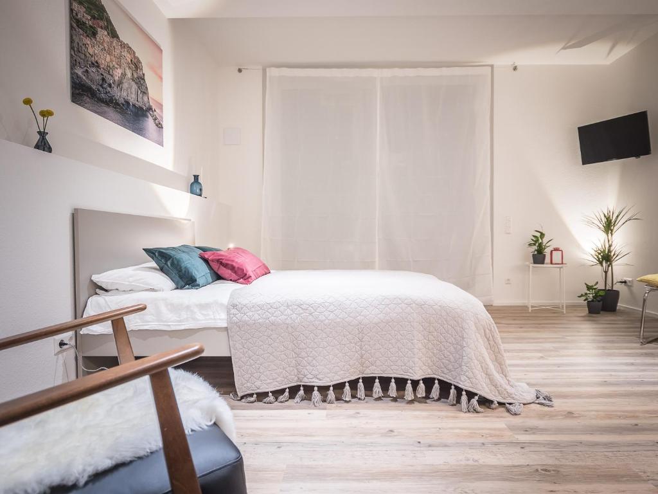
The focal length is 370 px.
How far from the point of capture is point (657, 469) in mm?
1424

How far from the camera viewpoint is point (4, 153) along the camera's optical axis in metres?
1.50

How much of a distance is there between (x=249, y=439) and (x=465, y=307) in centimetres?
125

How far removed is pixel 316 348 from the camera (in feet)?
6.55

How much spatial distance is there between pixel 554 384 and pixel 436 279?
3.13 ft

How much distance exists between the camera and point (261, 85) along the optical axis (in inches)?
185

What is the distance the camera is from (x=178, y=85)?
11.6 ft

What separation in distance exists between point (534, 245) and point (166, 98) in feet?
14.4

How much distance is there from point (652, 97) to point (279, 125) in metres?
4.24

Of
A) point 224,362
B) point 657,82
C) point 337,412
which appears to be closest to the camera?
point 337,412

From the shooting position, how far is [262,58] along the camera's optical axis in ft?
14.7

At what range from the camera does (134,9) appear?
9.16 feet

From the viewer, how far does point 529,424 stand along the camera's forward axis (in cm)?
177

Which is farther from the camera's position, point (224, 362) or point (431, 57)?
point (431, 57)

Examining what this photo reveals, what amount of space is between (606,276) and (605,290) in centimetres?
17

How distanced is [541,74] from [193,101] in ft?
13.9

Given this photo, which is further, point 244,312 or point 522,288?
point 522,288

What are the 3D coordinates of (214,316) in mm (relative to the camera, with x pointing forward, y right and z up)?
(2008, -626, -382)

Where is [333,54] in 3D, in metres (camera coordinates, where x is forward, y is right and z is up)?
(4.35, 0.06, 2.29)

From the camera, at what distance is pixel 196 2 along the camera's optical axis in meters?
3.12

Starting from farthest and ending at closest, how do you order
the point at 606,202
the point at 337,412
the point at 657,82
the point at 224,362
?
the point at 606,202 > the point at 657,82 > the point at 224,362 > the point at 337,412

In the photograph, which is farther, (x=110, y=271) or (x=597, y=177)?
(x=597, y=177)

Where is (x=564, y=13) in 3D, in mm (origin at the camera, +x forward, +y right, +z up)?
(3197, 2057, 2041)
